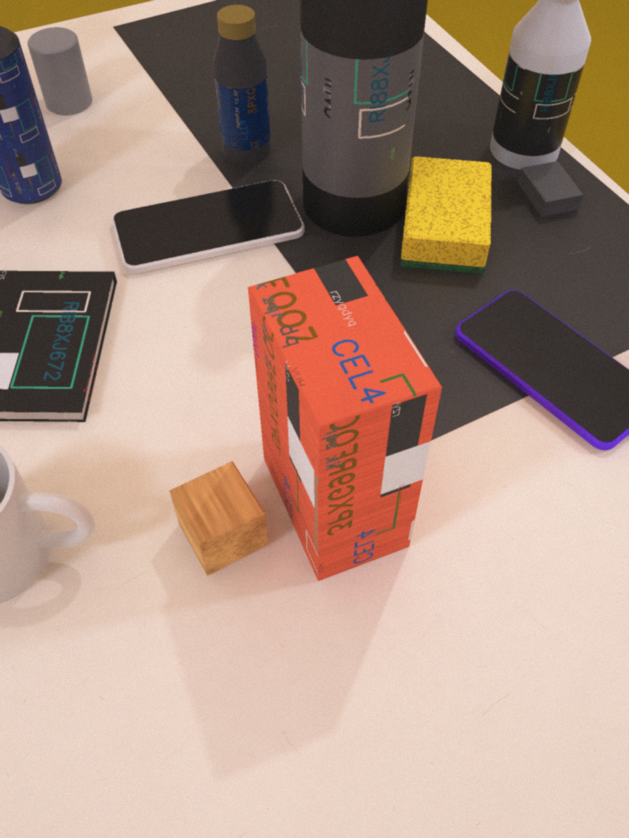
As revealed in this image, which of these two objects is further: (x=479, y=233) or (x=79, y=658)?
(x=479, y=233)

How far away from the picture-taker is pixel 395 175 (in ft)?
2.073

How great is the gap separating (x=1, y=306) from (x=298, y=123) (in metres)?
0.334

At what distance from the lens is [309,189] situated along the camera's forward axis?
0.656 meters

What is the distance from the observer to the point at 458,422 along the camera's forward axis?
0.554 m

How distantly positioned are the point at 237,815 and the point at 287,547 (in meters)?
0.154

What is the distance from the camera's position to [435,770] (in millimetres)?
421

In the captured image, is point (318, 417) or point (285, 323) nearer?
point (318, 417)

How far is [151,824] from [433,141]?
606 mm

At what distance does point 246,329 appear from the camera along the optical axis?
1.990 feet

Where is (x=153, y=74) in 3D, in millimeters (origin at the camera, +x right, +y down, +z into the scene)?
(-163, -349, 811)

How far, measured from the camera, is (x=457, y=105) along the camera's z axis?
0.778 meters

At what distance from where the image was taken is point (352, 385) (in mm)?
369

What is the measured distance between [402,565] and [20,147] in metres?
0.452

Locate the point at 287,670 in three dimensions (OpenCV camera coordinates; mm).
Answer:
(-16, 142, 452)

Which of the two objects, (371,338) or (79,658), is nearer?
(371,338)

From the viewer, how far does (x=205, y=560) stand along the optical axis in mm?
470
